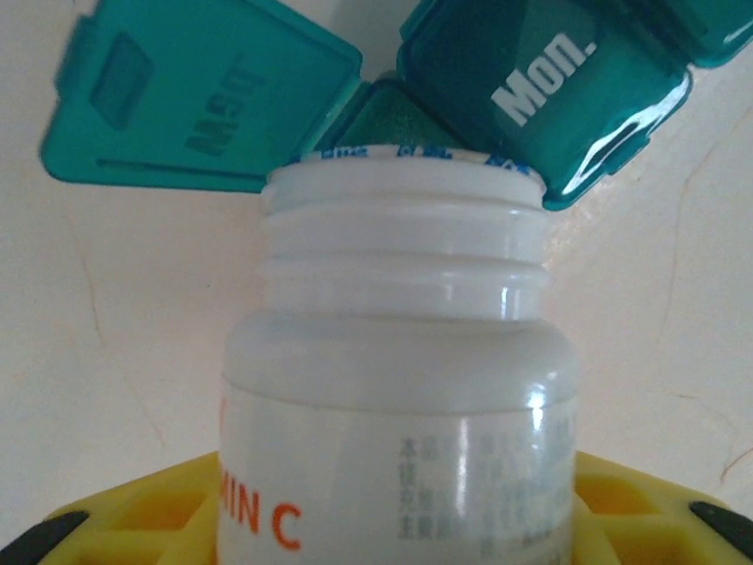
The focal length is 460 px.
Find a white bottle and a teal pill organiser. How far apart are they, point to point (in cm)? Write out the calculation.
White bottle: at (398, 397), depth ≈ 4.8 cm
Teal pill organiser: at (252, 81), depth ≈ 6.6 cm
Gap in the image plane ≈ 4.5 cm
Depth gap = 6.6 − 4.8 = 1.8 cm
Total distance = √(gap in the image plane² + depth gap²) = √(4.5² + 1.8²) = 4.8 cm
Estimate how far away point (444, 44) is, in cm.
6.9
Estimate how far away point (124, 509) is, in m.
0.06
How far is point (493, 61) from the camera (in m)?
0.07
